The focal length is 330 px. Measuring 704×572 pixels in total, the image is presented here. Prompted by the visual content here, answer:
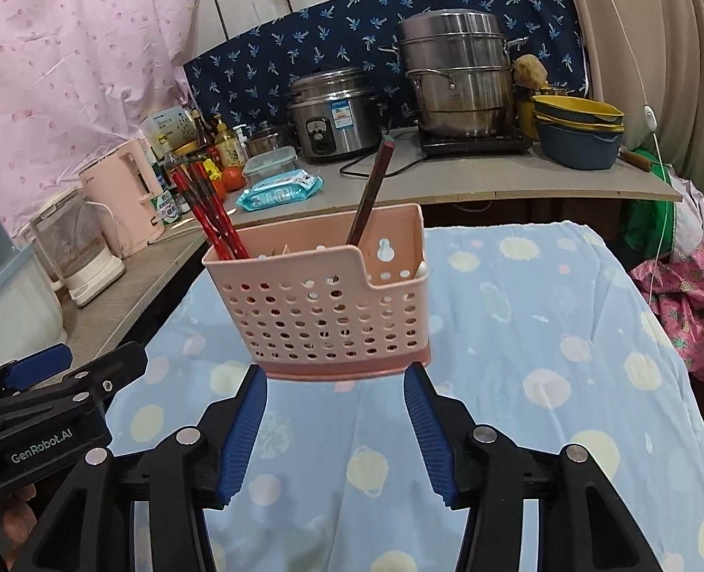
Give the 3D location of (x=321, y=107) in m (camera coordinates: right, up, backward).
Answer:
(-0.076, 0.473, -0.774)

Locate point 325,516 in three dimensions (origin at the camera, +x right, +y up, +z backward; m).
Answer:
(-0.018, -0.178, -0.208)

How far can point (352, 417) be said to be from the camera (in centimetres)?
27.9

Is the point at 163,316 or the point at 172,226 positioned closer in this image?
the point at 163,316

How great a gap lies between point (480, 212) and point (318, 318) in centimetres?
46.8

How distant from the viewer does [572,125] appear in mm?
507

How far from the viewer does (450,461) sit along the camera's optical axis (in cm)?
7.0

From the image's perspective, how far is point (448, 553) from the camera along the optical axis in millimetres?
166

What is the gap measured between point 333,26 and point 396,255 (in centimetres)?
98.9

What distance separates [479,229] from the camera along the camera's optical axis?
1.641 ft

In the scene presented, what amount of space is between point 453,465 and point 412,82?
0.827 m

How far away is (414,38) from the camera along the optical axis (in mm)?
585

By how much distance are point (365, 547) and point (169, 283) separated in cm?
52.9

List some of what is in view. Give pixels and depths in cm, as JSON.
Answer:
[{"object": "pink perforated utensil basket", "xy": [328, 306], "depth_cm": 26.7}, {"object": "light blue dotted cloth", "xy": [519, 384], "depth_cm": 26.5}]

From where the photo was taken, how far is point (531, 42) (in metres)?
0.706

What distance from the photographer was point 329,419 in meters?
0.281

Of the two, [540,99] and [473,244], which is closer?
[473,244]

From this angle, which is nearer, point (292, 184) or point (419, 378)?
point (419, 378)
